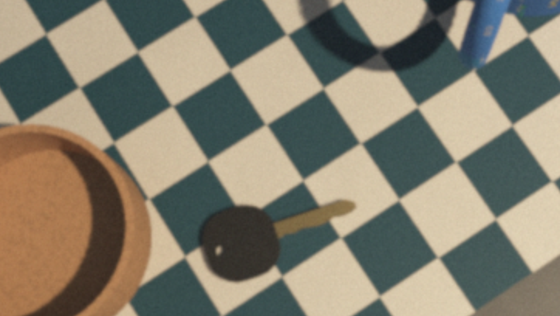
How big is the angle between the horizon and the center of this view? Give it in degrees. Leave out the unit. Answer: 76
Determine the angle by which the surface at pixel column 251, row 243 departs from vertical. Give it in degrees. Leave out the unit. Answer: 90
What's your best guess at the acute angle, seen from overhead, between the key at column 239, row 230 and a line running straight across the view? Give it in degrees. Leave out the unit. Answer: 18
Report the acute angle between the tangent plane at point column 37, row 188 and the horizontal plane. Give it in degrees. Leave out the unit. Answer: 0
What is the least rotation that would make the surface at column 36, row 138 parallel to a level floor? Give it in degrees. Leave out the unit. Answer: 88
